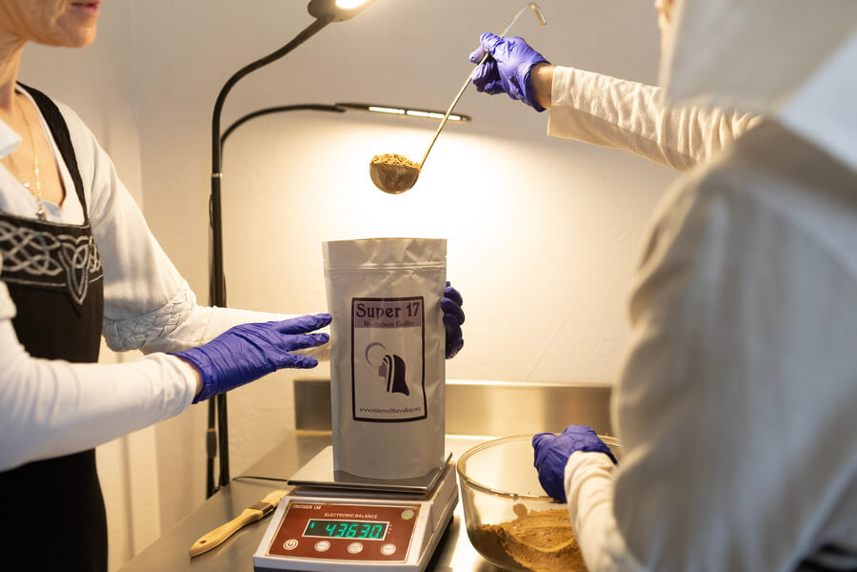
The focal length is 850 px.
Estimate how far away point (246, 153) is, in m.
1.58
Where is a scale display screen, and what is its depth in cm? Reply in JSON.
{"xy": [346, 529], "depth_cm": 94.9}
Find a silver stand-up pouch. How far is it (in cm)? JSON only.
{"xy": [388, 355], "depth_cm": 101.0}
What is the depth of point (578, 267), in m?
1.53
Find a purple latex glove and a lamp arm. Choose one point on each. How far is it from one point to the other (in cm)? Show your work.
Purple latex glove: pixel (255, 352), depth ≈ 105.2 cm
Lamp arm: pixel (215, 214), depth ≈ 142.1 cm
Offset in the image plane ≈ 24.4 cm
Depth offset = 142.1 - 105.2 = 36.9 cm
Total distance = √(offset in the image plane² + depth offset²) = √(24.4² + 36.9²) = 44.2 cm
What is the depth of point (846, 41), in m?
0.60
